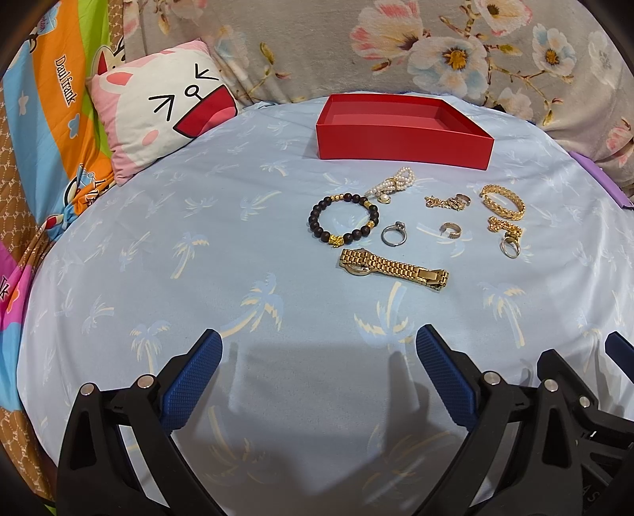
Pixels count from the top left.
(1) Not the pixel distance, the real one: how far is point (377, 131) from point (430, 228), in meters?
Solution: 0.147 m
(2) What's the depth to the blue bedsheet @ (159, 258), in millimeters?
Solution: 199 mm
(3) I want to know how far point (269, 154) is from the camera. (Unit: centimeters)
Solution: 33.6 cm
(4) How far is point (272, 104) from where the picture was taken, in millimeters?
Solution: 578 mm
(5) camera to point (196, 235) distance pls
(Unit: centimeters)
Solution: 21.5 cm
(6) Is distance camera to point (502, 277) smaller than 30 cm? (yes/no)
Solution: Yes
